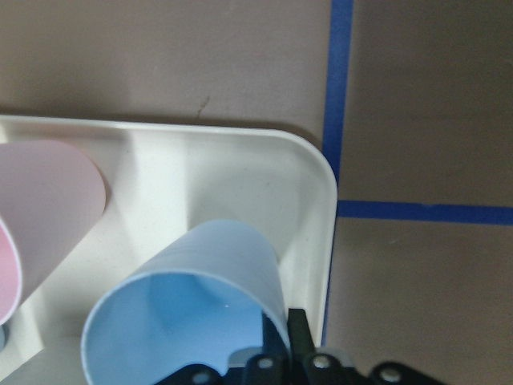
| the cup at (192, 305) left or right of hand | left |
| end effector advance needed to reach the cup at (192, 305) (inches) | 1.5 |
